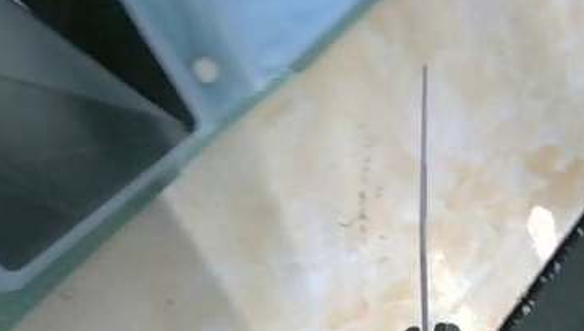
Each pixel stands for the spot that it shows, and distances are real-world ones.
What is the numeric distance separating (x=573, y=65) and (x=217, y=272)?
0.201 metres

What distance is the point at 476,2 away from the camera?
10.29 inches

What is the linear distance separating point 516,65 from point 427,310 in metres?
0.110

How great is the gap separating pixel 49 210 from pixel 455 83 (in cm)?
15.3

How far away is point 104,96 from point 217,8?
0.127 feet

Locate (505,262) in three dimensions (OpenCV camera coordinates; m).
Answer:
(0.090, 0.040, 0.285)

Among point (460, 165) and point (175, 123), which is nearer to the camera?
point (175, 123)

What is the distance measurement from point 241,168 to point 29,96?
6.1cm

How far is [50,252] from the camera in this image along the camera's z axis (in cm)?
16.1

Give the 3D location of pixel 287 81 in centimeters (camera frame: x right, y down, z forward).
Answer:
(0.0, -2.4, 20.9)

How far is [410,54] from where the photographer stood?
0.789 feet

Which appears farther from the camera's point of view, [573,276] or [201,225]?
[573,276]

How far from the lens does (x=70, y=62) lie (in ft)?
0.523

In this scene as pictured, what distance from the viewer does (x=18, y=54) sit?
15.3 cm

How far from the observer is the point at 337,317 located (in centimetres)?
22.6

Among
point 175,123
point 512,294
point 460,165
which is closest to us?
point 175,123

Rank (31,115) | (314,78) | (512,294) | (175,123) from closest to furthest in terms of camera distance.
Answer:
(31,115) → (175,123) → (314,78) → (512,294)

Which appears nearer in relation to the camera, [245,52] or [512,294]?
[245,52]

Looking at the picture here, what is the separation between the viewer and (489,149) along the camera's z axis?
0.895 ft

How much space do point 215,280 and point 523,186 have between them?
15.2cm

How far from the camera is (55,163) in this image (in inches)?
6.24

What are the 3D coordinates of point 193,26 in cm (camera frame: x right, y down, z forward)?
(-2.2, -3.3, 18.1)

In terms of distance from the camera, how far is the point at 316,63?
0.709 feet
